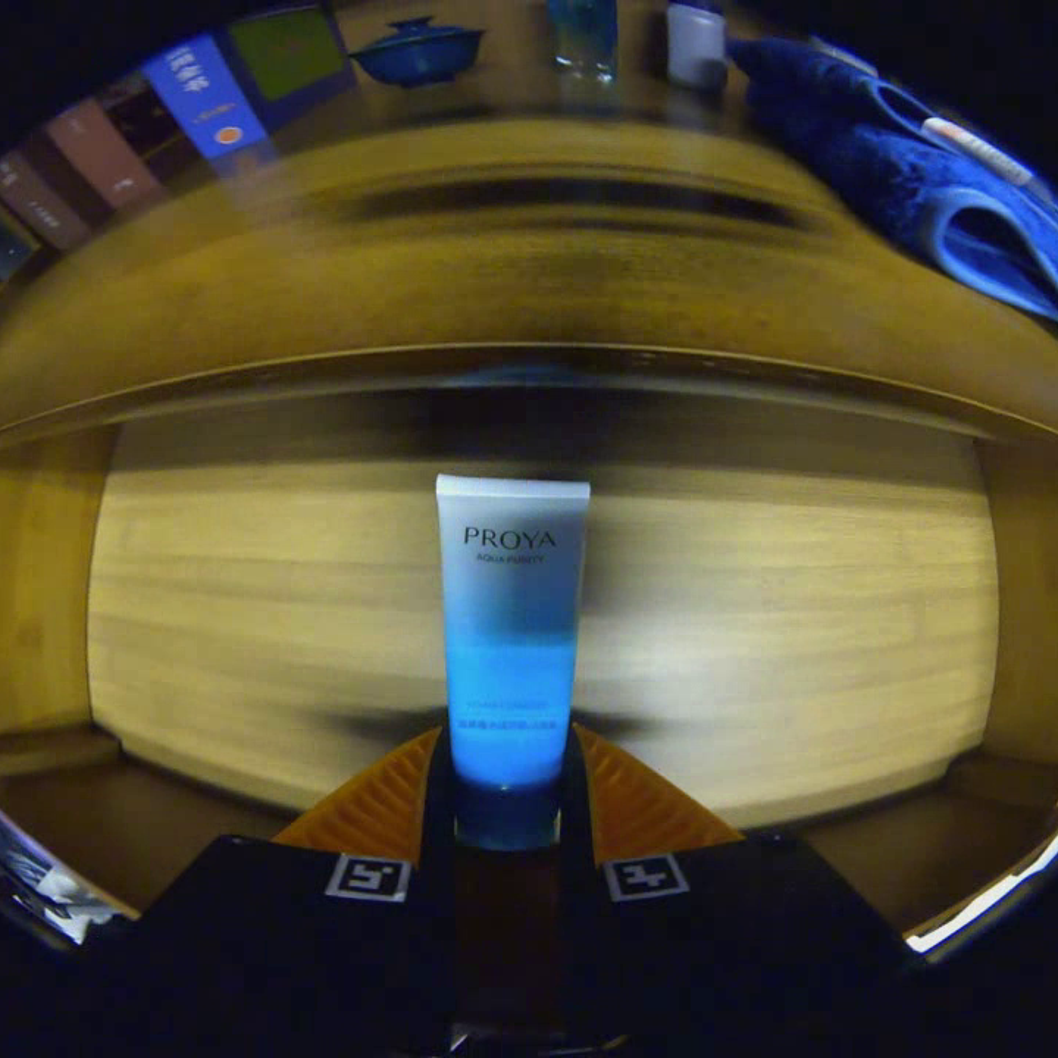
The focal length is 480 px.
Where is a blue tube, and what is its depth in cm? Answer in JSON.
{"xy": [510, 647], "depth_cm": 11.2}
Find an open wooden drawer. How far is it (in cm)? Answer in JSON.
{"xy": [180, 617], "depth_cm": 18.5}
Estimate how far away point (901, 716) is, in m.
0.16
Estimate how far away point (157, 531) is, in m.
0.19
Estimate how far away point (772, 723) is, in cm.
16.6
